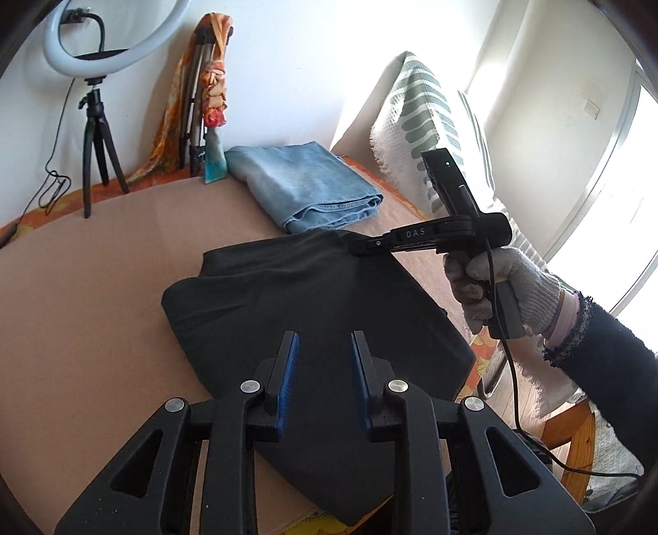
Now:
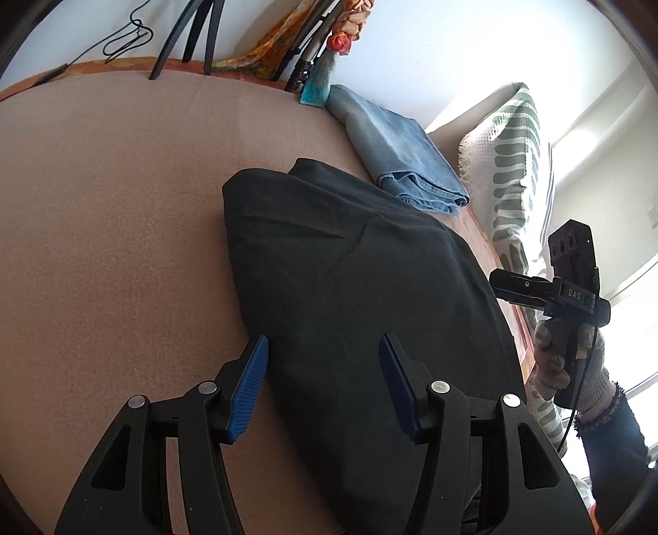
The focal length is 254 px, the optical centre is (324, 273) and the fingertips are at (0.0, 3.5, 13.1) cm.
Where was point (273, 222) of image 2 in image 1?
[195, 317]
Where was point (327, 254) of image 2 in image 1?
[239, 319]
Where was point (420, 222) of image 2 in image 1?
[314, 252]
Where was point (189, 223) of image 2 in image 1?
[149, 335]
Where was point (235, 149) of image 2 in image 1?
[164, 260]
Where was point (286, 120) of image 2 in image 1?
[196, 209]
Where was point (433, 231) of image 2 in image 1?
[326, 256]
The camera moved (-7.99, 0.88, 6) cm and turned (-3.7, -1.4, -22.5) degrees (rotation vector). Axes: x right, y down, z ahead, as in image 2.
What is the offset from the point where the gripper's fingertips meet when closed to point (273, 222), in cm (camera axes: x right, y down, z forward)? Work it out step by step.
Same point in image 1: (195, 317)
Lens distortion: too large to triangulate
Estimated depth ≈ 14.9 cm
Right of the camera = (x − centre x) × depth / focal length = (273 − 324) × 14.9 / 254 = -3.0 cm
Down from the camera = (y − centre y) × depth / focal length = (222 − 273) × 14.9 / 254 = -3.0 cm
Offset = (right, down, depth) − fingertips = (-3.0, -3.0, 14.9) − (0.0, 3.5, 13.1) = (-3.0, -6.5, 1.8) cm
Between the fingers? no
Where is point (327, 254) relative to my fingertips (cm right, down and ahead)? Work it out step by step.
Same point in image 1: (239, 319)
Lens distortion: too large to triangulate
Estimated depth ≈ 15.3 cm
Right of the camera = (x − centre x) × depth / focal length = (327 − 324) × 15.3 / 254 = 0.2 cm
Down from the camera = (y − centre y) × depth / focal length = (254 − 273) × 15.3 / 254 = -1.1 cm
Offset = (right, down, depth) − fingertips = (0.2, -1.1, 15.3) − (0.0, 3.5, 13.1) = (0.2, -4.6, 2.2) cm
Between the fingers? no
